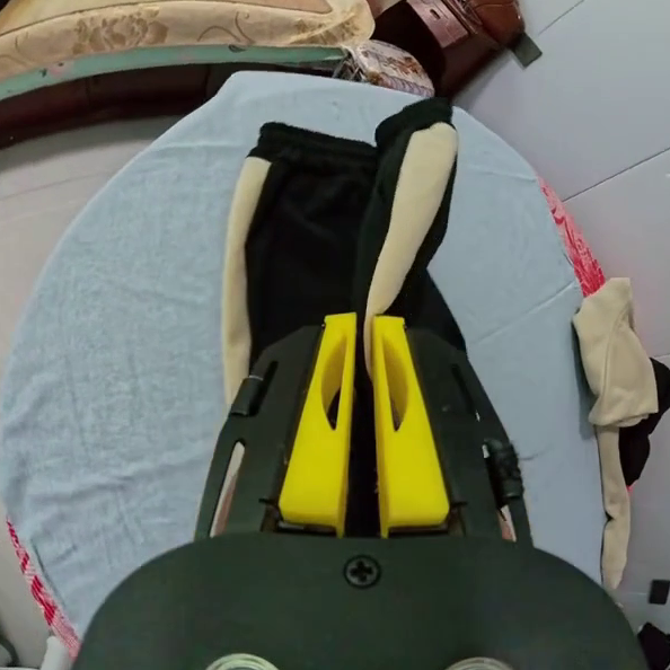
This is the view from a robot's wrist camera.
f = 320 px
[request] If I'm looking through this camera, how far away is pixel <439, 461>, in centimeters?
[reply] 7.1 centimeters
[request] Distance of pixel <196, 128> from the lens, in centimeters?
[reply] 28.0 centimeters
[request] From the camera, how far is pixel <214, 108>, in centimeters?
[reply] 29.2 centimeters
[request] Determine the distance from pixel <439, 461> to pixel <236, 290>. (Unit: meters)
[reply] 0.231 meters
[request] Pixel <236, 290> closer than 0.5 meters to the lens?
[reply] yes
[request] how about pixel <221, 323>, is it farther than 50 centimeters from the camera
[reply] no
